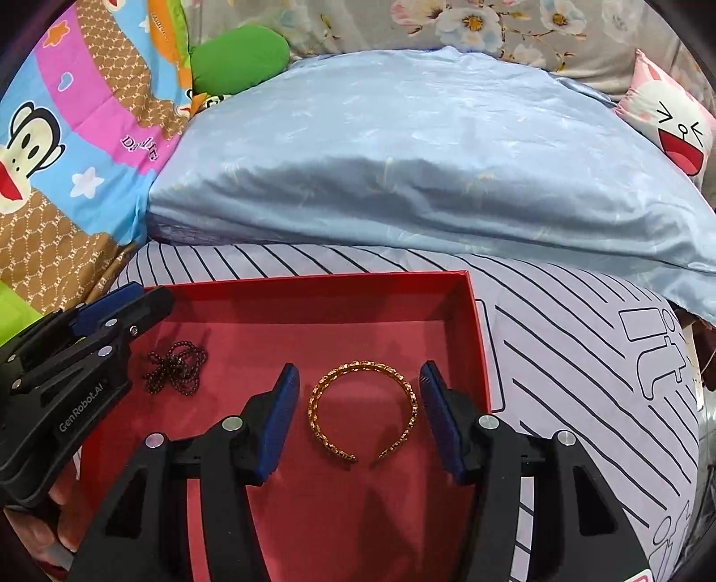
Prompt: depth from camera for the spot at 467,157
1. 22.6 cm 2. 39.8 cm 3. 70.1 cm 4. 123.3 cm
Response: 1.

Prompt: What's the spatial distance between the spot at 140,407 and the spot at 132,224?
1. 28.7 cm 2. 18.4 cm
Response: 1.

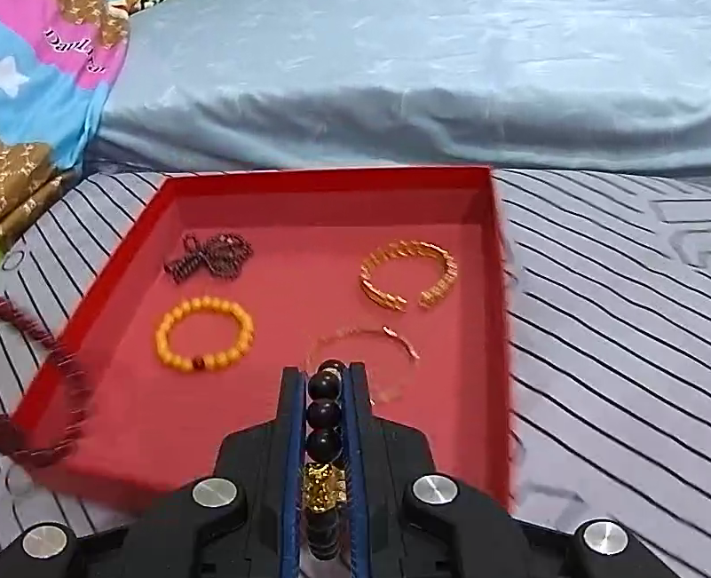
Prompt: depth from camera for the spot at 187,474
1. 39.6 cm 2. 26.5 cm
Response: 2.

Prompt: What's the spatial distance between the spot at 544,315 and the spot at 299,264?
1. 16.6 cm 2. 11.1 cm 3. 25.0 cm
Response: 1.

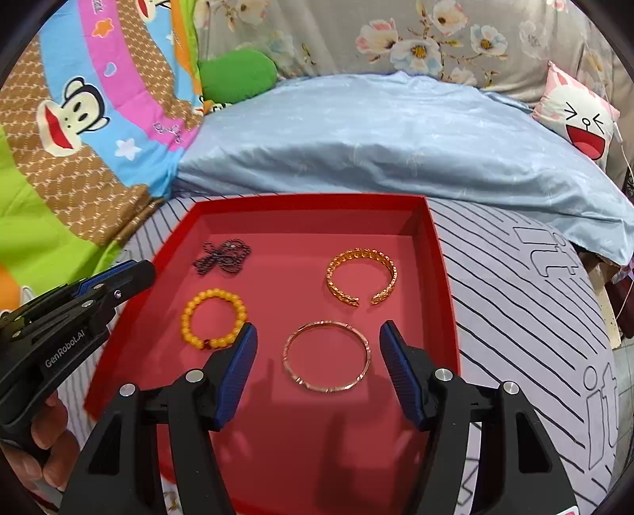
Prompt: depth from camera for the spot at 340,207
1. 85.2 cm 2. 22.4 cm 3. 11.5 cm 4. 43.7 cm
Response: 2.

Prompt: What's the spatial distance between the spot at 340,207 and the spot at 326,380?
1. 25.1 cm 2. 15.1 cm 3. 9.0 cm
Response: 2.

